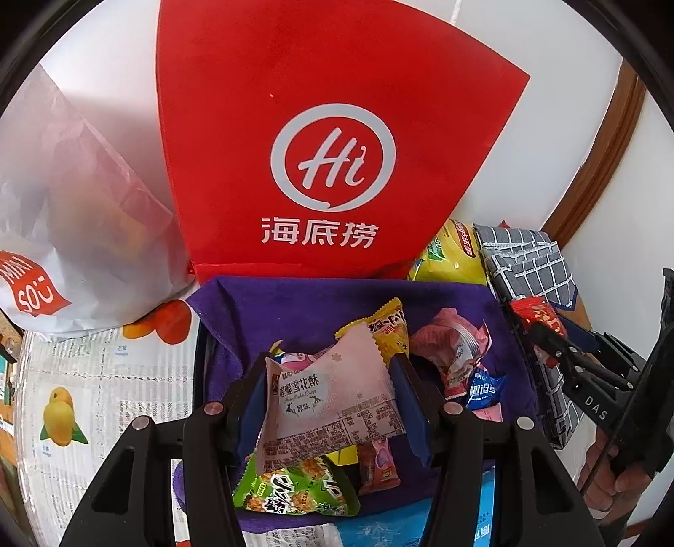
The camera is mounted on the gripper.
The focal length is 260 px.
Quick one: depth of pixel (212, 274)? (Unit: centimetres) 22.1 centimeters
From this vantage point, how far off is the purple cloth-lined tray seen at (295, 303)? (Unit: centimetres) 25.2 centimeters
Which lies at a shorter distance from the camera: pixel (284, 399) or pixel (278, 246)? pixel (284, 399)
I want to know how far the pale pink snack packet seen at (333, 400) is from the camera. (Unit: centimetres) 10.0 centimeters
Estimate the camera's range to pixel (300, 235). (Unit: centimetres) 20.7 centimeters
